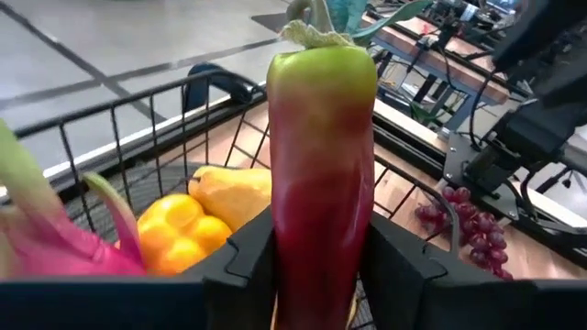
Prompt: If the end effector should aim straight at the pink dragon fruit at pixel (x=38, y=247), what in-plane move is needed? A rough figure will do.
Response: You'd go 106 millimeters to the left and 10 millimeters down.

